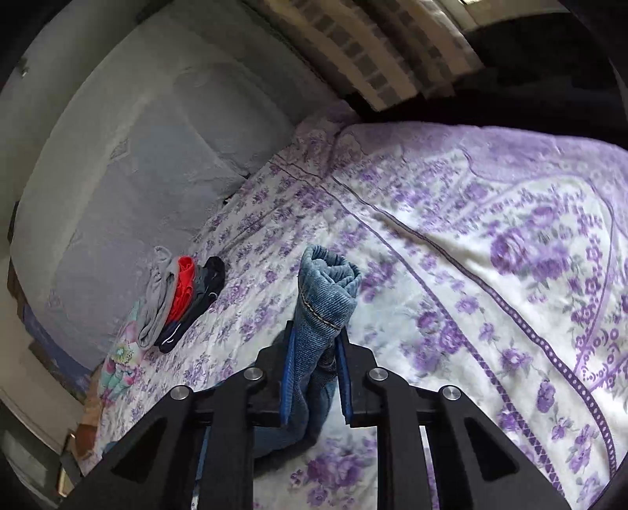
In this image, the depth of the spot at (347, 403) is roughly 6.8 cm.
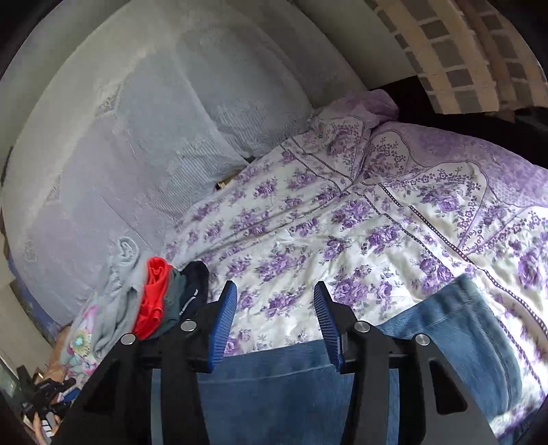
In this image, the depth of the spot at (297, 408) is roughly 13.3 cm.
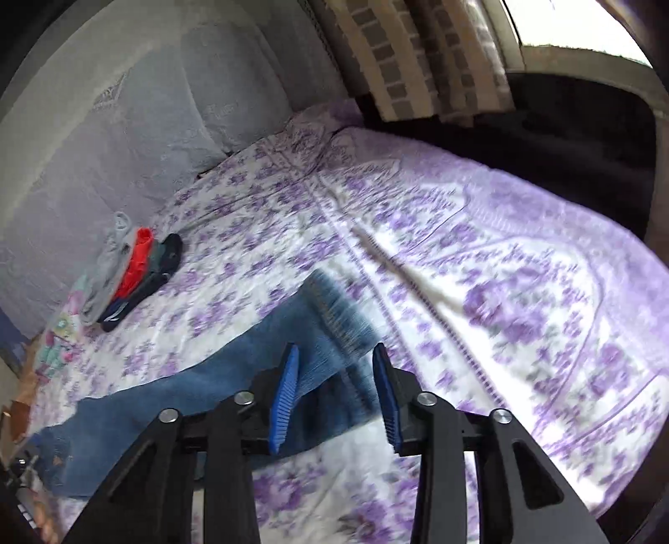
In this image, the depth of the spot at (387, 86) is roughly 38.3 cm.
